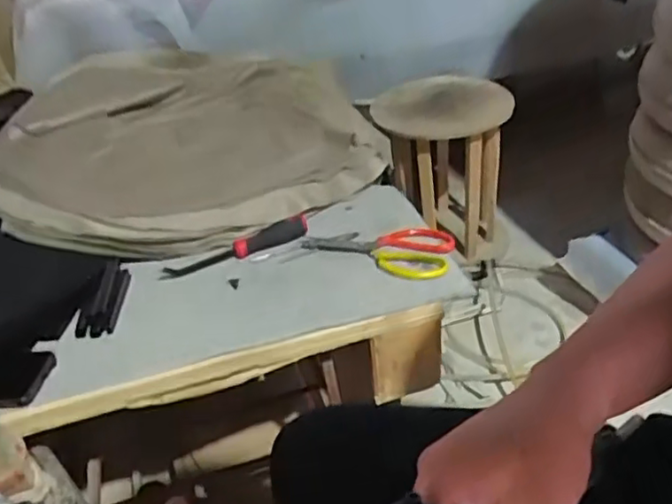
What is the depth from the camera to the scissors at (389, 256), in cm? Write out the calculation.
Opposite edges: (305, 249), (451, 236)
Real size across the view ~ 18.9 cm
Size in pixels = sqrt((451 - 305)**2 + (249 - 236)**2) = 147 px
Focal length ~ 650 px
Distance from the camera = focal length * real size / size in pixels = 650 * 18.9 / 147 = 83.6 cm
